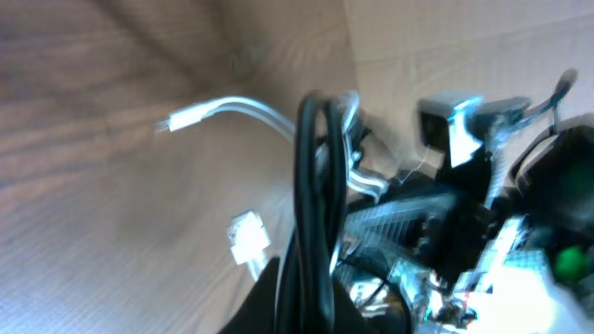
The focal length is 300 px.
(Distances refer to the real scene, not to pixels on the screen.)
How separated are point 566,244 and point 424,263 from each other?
0.12 m

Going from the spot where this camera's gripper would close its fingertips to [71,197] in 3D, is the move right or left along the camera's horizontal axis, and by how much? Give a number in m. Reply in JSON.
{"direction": "left", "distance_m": 0.156}

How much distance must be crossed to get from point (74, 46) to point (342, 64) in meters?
0.62

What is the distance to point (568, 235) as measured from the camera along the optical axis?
0.752 ft

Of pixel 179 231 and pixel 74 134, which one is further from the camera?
pixel 179 231

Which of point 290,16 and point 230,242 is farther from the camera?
point 290,16

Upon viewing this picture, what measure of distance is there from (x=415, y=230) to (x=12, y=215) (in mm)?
256

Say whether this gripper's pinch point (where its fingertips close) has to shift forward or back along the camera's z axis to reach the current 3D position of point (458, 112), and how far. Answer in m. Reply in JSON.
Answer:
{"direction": "forward", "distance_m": 0.098}

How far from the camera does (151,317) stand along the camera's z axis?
25.4cm

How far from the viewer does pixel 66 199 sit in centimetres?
20.3

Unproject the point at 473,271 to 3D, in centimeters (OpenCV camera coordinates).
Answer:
(11.7, 7.0, 20.1)

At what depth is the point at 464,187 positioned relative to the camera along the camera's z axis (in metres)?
0.22

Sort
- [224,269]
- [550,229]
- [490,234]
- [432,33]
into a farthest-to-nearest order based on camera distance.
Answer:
[432,33] > [224,269] > [550,229] > [490,234]

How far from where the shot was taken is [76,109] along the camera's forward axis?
211 mm

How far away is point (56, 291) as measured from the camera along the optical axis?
195 millimetres

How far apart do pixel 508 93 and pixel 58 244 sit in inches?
34.55

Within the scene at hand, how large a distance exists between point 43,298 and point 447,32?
0.84 meters

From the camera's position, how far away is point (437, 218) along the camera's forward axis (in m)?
0.21

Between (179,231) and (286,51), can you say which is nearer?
(179,231)

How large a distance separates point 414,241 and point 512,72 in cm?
69.7

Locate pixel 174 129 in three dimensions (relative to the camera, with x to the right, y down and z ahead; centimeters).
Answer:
(-11.9, -3.6, 28.6)

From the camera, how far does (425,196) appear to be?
20.6 centimetres

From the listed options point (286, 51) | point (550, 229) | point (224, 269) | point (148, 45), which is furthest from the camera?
point (286, 51)

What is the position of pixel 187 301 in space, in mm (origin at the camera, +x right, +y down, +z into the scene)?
(-108, 130, 289)

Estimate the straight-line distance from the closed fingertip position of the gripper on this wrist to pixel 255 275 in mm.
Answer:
313

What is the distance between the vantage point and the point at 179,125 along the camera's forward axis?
29.2 centimetres

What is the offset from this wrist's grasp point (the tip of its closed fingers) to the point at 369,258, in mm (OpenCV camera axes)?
(54, 35, 131)
